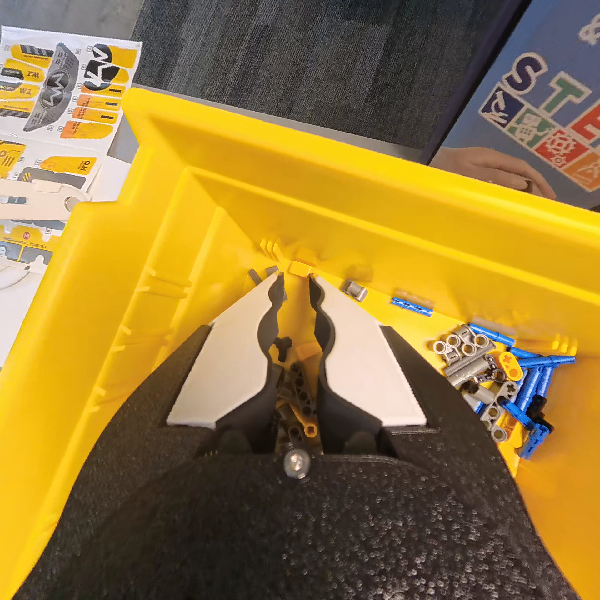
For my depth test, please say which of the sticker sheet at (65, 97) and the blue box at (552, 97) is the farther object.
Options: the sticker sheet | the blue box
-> the sticker sheet
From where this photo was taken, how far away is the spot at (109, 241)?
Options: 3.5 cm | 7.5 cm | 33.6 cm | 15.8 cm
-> 7.5 cm
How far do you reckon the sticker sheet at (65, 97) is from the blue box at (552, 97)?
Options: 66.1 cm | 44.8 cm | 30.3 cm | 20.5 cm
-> 30.3 cm
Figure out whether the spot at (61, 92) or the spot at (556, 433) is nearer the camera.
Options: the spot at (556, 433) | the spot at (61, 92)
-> the spot at (556, 433)
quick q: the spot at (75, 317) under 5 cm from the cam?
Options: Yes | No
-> No
